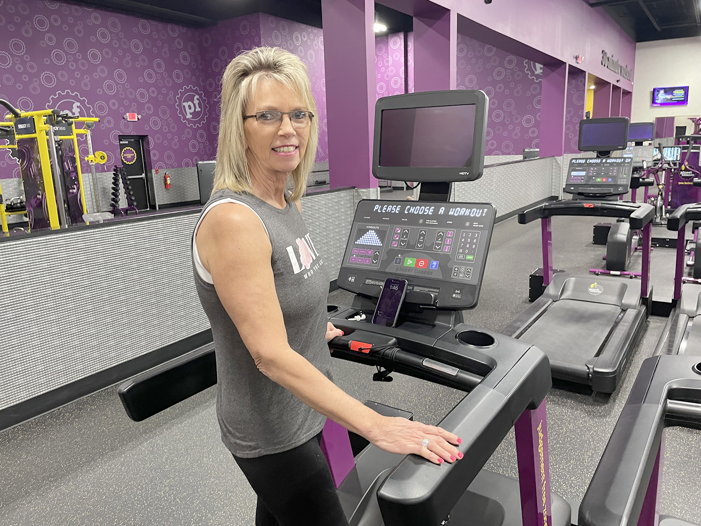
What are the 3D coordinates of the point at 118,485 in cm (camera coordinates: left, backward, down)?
(95, -205, 91)

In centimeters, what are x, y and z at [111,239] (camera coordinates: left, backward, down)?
(132, -277, -13)

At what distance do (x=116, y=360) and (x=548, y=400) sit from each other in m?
2.35

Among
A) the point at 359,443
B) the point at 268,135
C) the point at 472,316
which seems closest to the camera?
the point at 268,135

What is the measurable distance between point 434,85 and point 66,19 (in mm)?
5327

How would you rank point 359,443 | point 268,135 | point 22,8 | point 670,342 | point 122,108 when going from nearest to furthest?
point 268,135 → point 359,443 → point 670,342 → point 22,8 → point 122,108

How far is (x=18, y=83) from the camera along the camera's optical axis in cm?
658

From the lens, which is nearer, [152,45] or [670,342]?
[670,342]

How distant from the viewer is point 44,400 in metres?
2.57

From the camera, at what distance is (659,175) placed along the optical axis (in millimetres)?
8719

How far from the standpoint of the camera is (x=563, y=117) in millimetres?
9484

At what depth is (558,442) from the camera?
7.25ft

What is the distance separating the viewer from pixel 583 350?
2.82 meters

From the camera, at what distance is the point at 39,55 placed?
677 centimetres

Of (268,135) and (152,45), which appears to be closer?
(268,135)

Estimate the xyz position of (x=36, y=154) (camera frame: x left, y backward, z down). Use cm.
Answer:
(234, -374, -81)

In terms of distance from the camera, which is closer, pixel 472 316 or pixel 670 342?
pixel 670 342

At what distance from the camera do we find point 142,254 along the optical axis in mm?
2922

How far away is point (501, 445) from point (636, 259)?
4.02 metres

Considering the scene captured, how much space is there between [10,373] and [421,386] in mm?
2064

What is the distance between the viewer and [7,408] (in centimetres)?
244

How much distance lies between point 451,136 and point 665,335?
2.20 metres

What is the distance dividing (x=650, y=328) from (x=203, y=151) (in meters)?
7.80
